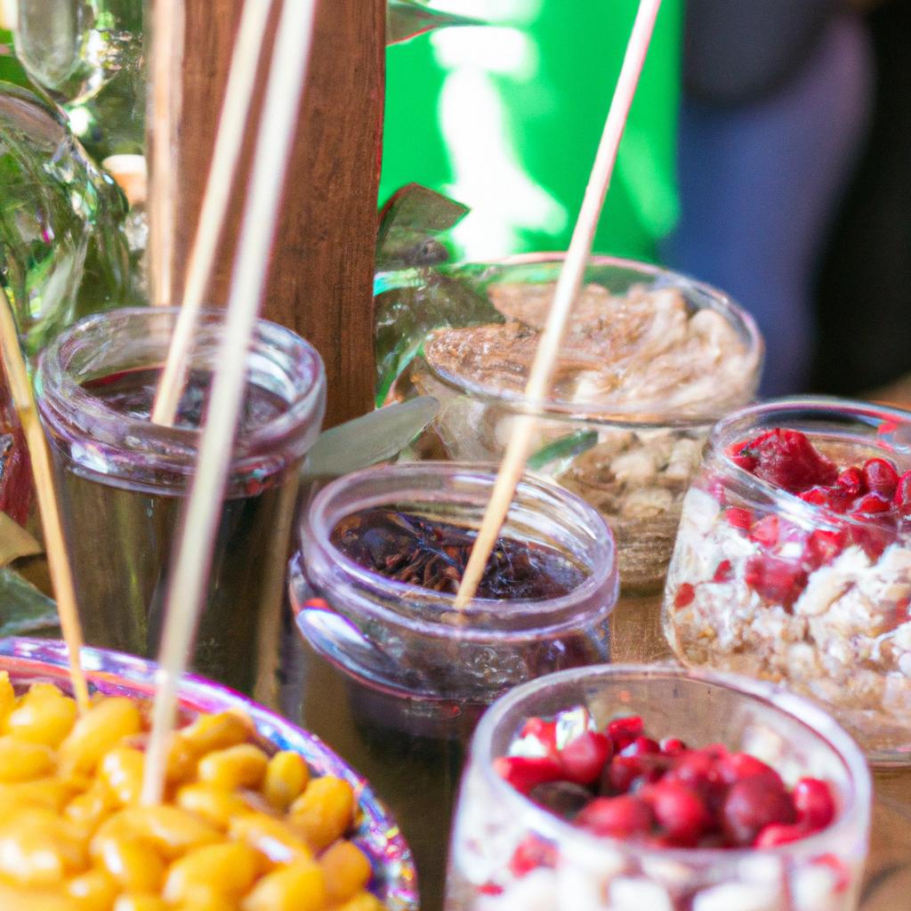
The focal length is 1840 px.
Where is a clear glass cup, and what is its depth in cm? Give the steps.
Location: (158, 473)
Endpoints: (140, 310), (221, 681)
Size in the image = √((221 − 140)² + (681 − 310)²) = 380 px
Actual size ≈ 9.7 cm
Depth = focal length × actual size ÷ size in the image = 1840 × 9.7 ÷ 380 = 47.0 cm
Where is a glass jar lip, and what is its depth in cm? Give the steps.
Location: (723, 681)
Endpoints: (471, 746), (868, 776)
Size in the image = √((868 − 471)² + (776 − 746)²) = 398 px
Actual size ≈ 7.8 cm
Depth = focal length × actual size ÷ size in the image = 1840 × 7.8 ÷ 398 = 36.1 cm
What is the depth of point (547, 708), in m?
0.38
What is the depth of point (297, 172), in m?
0.53
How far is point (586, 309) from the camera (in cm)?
63.8
